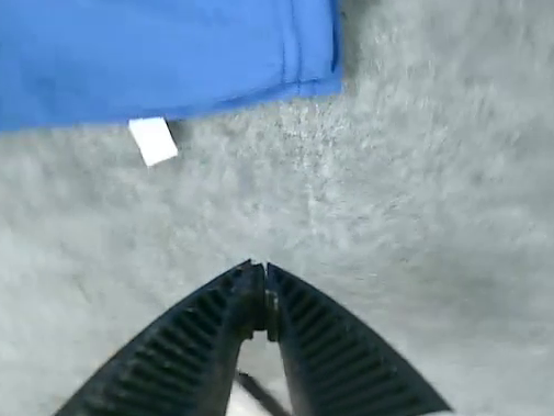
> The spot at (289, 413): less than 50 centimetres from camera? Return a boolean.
True
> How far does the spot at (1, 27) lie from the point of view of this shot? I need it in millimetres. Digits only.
188
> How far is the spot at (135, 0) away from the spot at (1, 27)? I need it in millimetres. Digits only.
52
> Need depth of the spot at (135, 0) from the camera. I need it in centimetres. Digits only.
17.9
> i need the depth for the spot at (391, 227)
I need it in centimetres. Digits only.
21.4
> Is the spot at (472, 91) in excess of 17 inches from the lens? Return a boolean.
False
